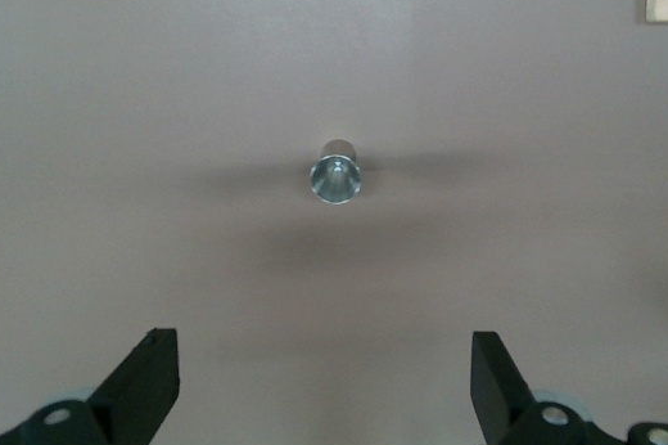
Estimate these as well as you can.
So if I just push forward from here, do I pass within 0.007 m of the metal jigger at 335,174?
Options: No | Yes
No
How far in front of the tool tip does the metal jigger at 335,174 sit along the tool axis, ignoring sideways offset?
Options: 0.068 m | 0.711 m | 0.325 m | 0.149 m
0.325 m
